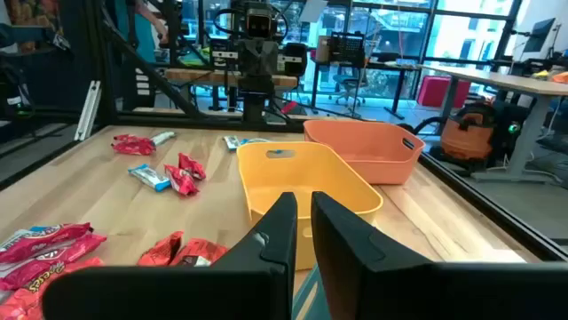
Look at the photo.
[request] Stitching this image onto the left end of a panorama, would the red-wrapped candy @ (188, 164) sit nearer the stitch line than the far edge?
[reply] no
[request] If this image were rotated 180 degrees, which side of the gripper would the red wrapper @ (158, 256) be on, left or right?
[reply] right
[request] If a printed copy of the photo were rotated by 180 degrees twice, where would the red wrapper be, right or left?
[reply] left
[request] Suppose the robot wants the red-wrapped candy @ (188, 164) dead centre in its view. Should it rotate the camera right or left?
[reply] left
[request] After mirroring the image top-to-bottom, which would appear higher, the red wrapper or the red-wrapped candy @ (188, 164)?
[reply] the red wrapper
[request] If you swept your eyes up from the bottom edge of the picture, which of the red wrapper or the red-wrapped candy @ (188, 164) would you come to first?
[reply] the red wrapper
